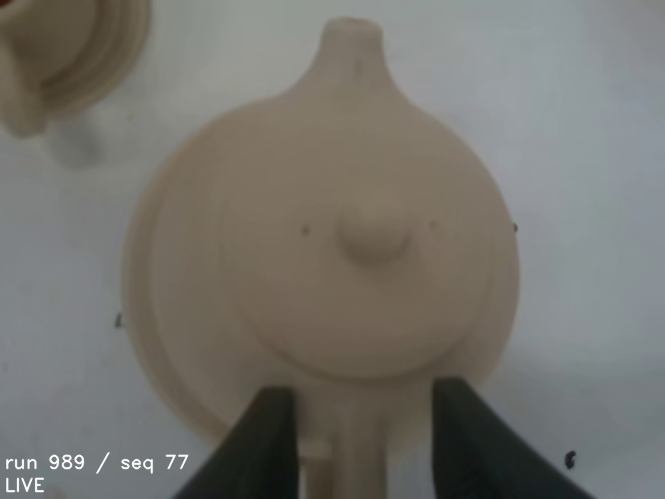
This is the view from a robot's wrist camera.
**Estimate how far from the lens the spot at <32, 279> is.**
About 17.9 cm.

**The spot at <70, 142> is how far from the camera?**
About 18.8 cm.

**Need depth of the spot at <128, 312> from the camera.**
About 18.1 cm.

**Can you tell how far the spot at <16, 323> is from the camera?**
About 17.7 cm.

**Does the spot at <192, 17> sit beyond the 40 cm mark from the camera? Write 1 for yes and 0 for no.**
0

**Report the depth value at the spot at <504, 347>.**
About 19.7 cm.

